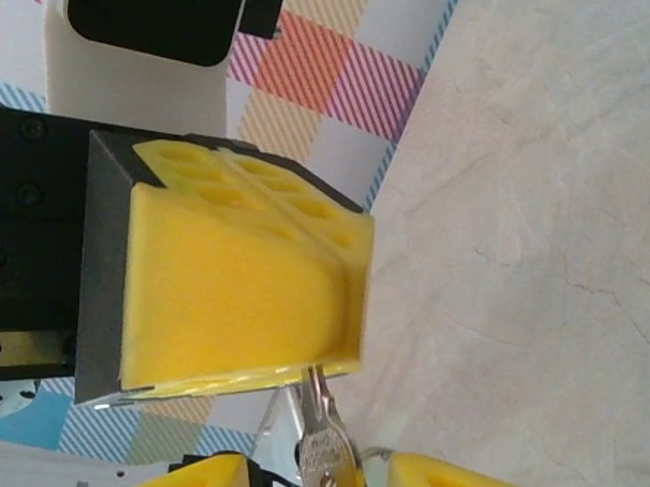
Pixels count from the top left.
Which has the larger distance to the camera, the point at (138, 68) or the point at (436, 471)?

Probably the point at (138, 68).

is the key located at (317, 429) nearer to camera compared to the point at (27, 285)

Yes

Work out which of the point at (27, 272) and the point at (198, 275) is closer to the camera.

The nearer one is the point at (198, 275).

distance from camera to the point at (320, 480), in inches?

Maybe 3.6 in.

Is the point at (333, 257) less than 2 in from the camera?

No

